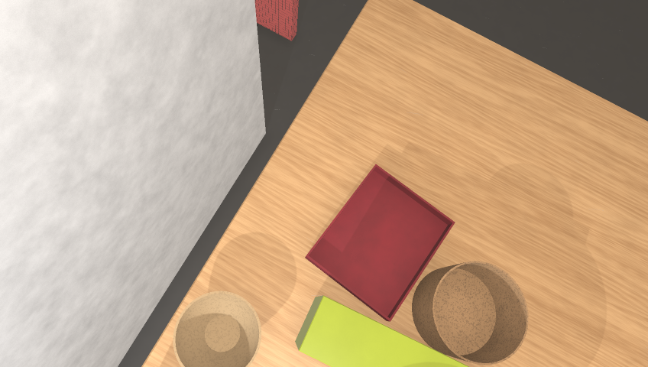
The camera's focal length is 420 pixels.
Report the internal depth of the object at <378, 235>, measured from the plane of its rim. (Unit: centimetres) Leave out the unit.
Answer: 1.7
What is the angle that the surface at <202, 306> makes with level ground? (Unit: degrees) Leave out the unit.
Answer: 60
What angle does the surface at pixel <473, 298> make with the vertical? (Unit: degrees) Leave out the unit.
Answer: 90
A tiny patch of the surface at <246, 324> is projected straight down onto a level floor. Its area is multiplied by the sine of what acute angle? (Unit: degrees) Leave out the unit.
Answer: 35
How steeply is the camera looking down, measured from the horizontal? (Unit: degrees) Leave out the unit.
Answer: 73
